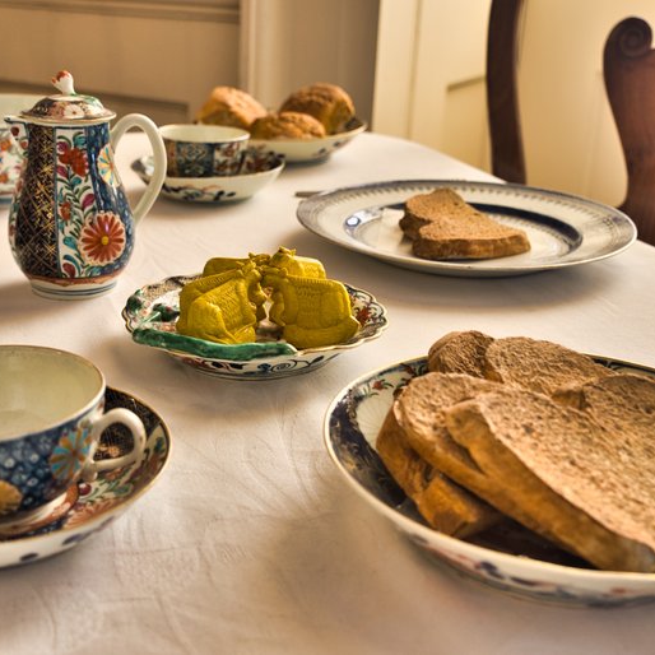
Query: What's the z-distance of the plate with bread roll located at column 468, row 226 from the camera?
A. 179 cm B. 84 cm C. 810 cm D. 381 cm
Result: B
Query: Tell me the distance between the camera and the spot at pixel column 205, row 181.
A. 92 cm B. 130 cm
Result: A
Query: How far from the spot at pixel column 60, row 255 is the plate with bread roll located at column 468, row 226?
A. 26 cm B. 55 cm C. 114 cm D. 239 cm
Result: A
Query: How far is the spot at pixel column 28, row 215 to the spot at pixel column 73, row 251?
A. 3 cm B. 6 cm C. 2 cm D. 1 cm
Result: A
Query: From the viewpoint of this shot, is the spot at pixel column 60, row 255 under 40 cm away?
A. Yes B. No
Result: B
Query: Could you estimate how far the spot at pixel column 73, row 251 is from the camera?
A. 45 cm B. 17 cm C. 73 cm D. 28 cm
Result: C
